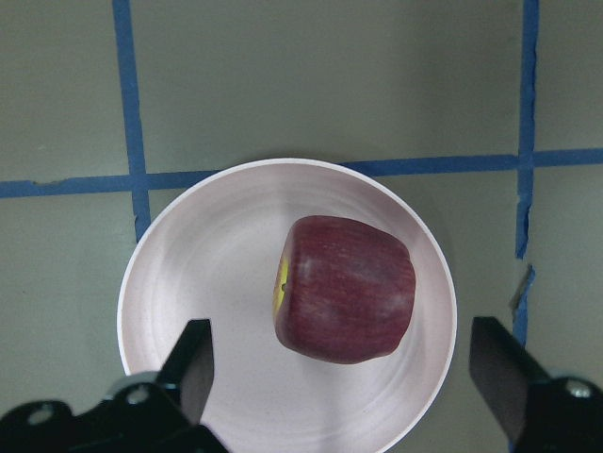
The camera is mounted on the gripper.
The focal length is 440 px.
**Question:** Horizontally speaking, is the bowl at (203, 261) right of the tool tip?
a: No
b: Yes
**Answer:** a

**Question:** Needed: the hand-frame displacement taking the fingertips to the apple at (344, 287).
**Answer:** 0.1 in right, 0.1 in up, 1.7 in forward

